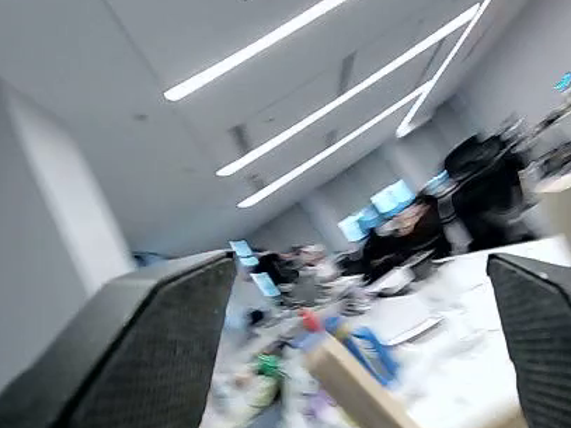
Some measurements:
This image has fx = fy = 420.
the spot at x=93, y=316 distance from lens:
0.068 m
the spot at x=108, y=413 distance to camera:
0.060 m
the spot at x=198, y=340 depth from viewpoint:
0.083 m
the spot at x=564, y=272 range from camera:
0.067 m
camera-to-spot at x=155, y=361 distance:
0.069 m
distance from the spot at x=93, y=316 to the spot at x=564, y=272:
0.077 m
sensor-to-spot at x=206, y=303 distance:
0.086 m
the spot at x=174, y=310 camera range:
0.074 m
